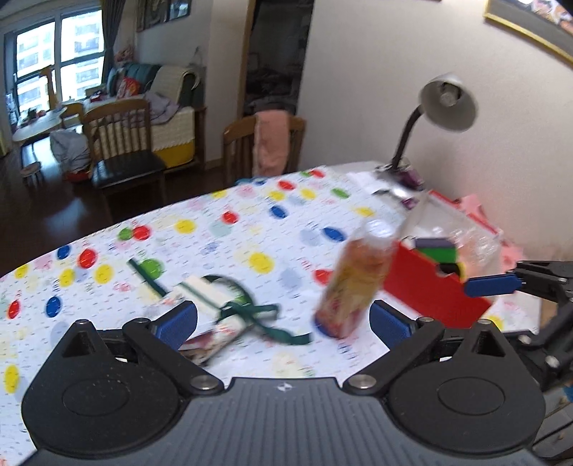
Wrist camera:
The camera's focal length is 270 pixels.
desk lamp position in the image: <441, 115>
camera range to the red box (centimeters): 38.5
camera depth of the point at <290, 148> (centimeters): 129.7
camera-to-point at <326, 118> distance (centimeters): 111.3
